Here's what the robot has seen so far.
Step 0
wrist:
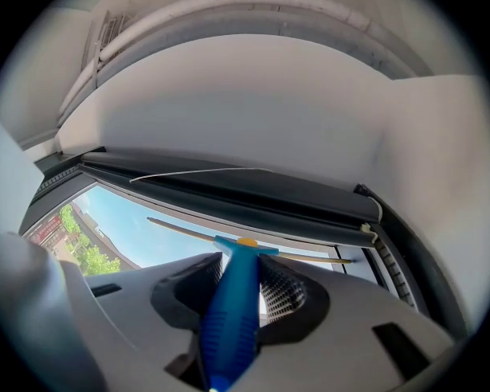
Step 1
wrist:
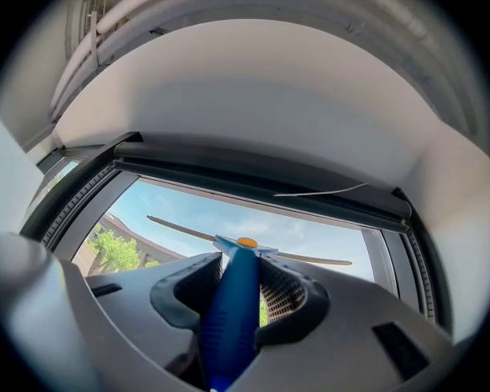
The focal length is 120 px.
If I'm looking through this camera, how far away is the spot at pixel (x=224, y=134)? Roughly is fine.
It's 25 cm away.
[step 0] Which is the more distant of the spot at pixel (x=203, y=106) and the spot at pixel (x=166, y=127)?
My answer is the spot at pixel (x=166, y=127).
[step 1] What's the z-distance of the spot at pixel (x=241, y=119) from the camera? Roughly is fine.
The camera is 22 cm from the spot at pixel (x=241, y=119).
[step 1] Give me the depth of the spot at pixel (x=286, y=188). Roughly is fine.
19 cm.
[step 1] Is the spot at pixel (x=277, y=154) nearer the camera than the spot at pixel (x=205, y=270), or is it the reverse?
I'd say the spot at pixel (x=205, y=270).
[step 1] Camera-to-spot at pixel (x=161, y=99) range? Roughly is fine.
Roughly 20 cm from the viewpoint.
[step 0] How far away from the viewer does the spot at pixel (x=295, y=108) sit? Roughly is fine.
I'd estimate 17 cm.
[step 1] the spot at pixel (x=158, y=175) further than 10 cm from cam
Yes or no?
Yes.
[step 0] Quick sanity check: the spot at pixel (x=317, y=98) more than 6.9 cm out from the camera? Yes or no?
Yes.
